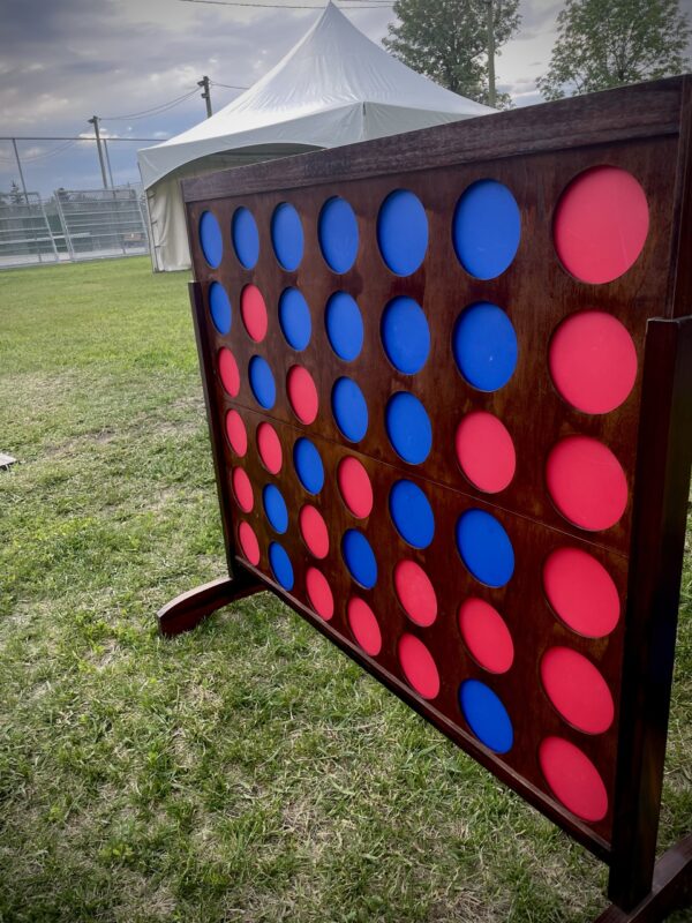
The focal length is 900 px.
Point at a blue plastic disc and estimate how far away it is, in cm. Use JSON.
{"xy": [487, 229], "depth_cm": 136.4}
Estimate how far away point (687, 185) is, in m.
1.105
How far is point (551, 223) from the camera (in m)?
1.259
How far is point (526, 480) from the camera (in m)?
1.418
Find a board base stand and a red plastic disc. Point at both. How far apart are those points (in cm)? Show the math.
Board base stand: at (204, 602), depth ≈ 256.1 cm
Red plastic disc: at (601, 224), depth ≈ 121.1 cm
Gap across the image ≈ 103.4 cm
Depth gap = 256.1 − 121.1 = 135.0 cm
Distance = √(gap across the image² + depth gap²) = √(103.4² + 135.0²) = 170.0 cm
